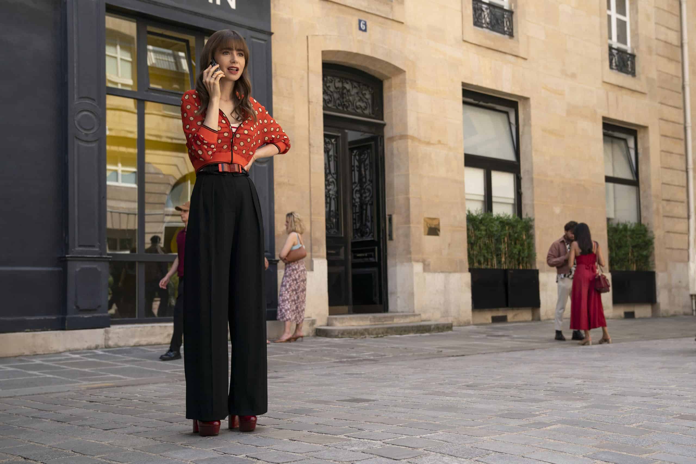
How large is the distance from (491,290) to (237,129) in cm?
1101

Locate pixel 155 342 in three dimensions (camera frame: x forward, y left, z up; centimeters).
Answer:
(973, 236, -136)

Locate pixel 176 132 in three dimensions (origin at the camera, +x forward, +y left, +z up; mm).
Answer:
(10812, 2336, 1359)

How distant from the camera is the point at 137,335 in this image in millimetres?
9547

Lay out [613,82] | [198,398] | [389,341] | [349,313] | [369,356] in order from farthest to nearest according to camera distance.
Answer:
[613,82] > [349,313] > [389,341] > [369,356] > [198,398]

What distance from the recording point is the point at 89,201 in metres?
9.28

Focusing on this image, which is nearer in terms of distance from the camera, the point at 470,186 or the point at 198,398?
the point at 198,398

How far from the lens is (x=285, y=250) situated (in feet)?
33.3

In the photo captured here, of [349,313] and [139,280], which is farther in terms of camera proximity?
[349,313]

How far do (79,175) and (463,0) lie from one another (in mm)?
8258

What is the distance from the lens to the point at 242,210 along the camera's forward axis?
3992 mm

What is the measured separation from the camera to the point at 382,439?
3678 millimetres

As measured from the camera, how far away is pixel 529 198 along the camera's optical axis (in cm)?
1549

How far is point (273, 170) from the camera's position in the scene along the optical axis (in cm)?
1136

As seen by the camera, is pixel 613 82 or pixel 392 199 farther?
pixel 613 82

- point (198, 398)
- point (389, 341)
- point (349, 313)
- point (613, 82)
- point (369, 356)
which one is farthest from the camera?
point (613, 82)

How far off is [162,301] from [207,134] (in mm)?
6533

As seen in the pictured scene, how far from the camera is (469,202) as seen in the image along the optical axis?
48.6 ft

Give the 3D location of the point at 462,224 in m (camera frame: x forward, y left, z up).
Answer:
(14.09, -2.04, 0.13)

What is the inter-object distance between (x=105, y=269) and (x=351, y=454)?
6.67m

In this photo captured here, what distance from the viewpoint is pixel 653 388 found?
18.2ft

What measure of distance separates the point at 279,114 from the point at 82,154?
3252mm

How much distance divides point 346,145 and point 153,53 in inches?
148
